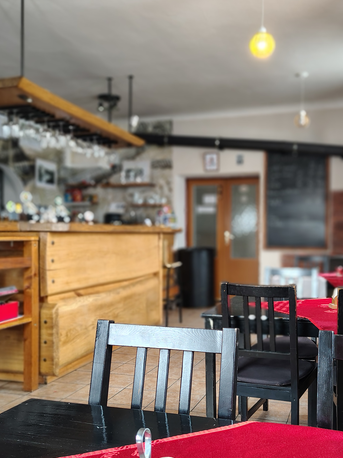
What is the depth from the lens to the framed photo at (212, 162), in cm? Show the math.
Opposite edges: (211, 151), (211, 171)
Real size parallel to the image plane ≈ 31.7 cm
Apparent size = 171 - 151 = 20 px
Focal length ≈ 480 px
Distance = focal length × real size / apparent size = 480 × 31.7 / 20 = 760.8 cm
